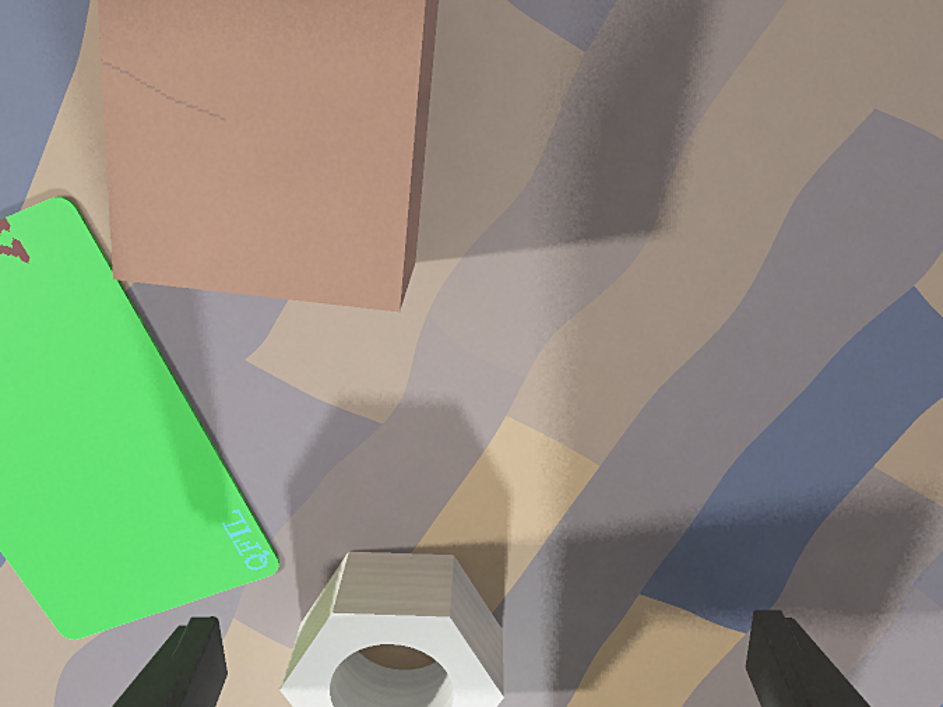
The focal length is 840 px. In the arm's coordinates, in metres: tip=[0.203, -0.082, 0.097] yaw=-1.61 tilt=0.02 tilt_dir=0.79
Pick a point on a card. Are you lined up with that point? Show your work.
Card: at (92, 439)
Going straight down, the gripper lands at: (486, 593)
Gap right in the picture ≈ -0.078 m
Gap up in the picture ≈ 0.038 m
Picture right, in the arm's axes = (cos(yaw), sin(yaw)) = (cos(-1.61), sin(-1.61)) = (-0.039, -0.999)
Picture up, in the arm's axes = (-sin(yaw), cos(yaw)) = (0.999, -0.039)
Move = gap right · picture right + gap up · picture up = -0.078 · (-0.039, -0.999) + 0.038 · (0.999, -0.039) = (0.041, 0.076) m
New position = tip + move = (0.203, -0.082) + (0.041, 0.076) = (0.244, -0.006) m
Distance to move = √(0.041² + 0.076²) = 0.086 m
Lined up (within 0.02 m)? 0.086 ≥ 0.02, so no
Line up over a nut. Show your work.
Nut: at (384, 696)
Going straight down, the gripper lands at: (486, 593)
Gap right in the picture ≈ -0.021 m
Gap up in the picture ≈ -0.020 m
Picture right, in the arm's axes = (cos(yaw), sin(yaw)) = (cos(-1.61), sin(-1.61)) = (-0.039, -0.999)
Picture up, in the arm's axes = (-sin(yaw), cos(yaw)) = (0.999, -0.039)
Move = gap right · picture right + gap up · picture up = -0.021 · (-0.039, -0.999) + (-0.020) · (0.999, -0.039) = (-0.019, 0.022) m
New position = tip + move = (0.203, -0.082) + (-0.019, 0.022) = (0.184, -0.060) m
Distance to move = √((-0.019)² + 0.022²) = 0.029 m
Already lined up (within 0.02 m)? 0.029 ≥ 0.02, so no
